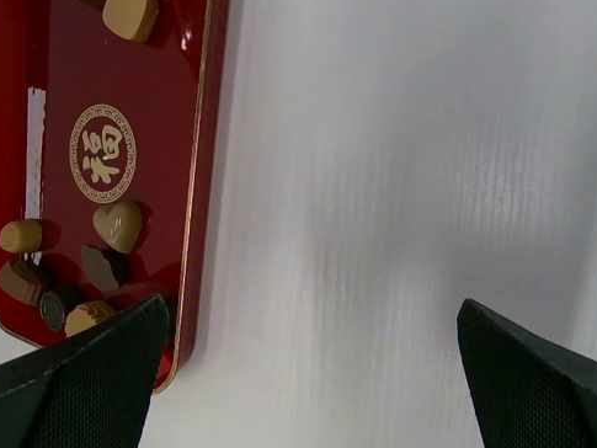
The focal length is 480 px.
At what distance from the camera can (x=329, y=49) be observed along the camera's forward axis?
0.21 meters

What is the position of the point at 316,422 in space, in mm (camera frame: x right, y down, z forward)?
(9, 93, 220)

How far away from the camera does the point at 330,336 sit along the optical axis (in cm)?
21.4

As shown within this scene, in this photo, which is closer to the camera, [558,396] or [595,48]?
[558,396]

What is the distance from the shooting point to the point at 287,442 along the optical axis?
9.01 inches

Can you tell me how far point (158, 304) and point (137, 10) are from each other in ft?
0.55

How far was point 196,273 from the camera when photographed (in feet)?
0.80

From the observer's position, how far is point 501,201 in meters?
0.18

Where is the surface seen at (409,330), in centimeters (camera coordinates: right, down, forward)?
(4.6, 4.4, 19.6)

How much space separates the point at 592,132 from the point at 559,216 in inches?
1.18

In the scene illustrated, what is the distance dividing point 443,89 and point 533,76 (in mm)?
32

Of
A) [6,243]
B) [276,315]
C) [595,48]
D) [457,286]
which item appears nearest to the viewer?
[595,48]

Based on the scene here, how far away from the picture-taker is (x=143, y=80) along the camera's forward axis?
26.0 centimetres

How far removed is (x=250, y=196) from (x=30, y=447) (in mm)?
161

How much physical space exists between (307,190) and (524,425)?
0.14m

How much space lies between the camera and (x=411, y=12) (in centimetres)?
18.9

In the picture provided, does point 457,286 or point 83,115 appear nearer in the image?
point 457,286

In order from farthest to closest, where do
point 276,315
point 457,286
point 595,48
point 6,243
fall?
point 6,243 → point 276,315 → point 457,286 → point 595,48

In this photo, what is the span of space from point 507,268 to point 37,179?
28.0cm

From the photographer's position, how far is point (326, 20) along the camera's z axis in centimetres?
20.7

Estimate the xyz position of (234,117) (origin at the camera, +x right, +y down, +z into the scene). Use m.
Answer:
(-0.030, -0.050, 0.233)

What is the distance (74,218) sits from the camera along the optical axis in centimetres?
29.4
